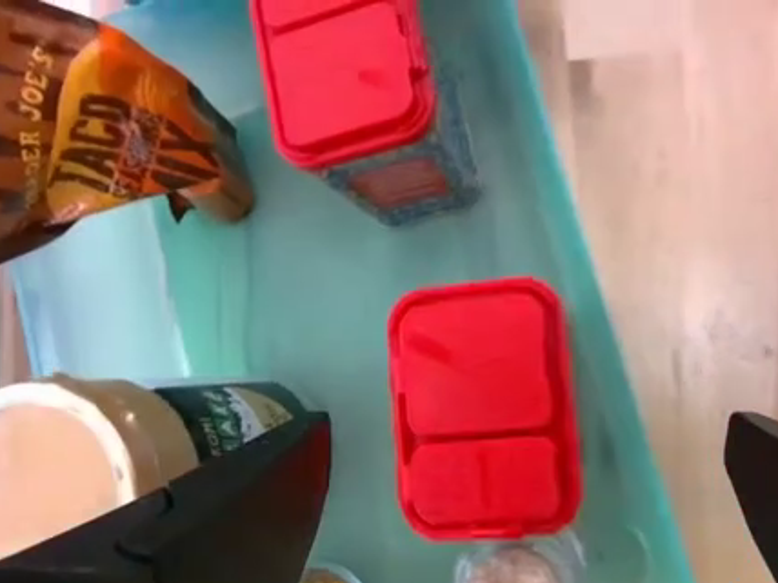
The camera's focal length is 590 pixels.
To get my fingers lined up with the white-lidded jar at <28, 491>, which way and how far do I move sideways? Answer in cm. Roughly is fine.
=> 11 left
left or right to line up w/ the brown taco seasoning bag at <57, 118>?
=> left
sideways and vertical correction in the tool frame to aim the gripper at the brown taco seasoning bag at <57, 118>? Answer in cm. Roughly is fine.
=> 15 left, 6 up
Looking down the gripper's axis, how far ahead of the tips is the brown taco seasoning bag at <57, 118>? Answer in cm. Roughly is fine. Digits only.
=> 11
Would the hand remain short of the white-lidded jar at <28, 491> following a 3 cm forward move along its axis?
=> no
